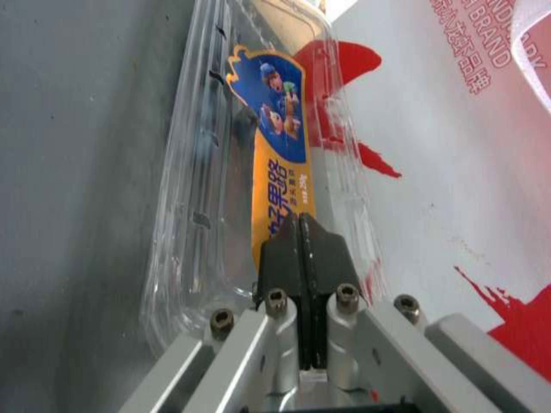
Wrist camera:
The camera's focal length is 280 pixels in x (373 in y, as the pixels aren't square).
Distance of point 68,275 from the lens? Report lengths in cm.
9.3
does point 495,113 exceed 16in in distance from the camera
nope
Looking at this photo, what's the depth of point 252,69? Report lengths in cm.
17.1
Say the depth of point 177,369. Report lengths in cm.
7.7
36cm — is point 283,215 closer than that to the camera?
yep
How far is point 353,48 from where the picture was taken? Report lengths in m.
0.230
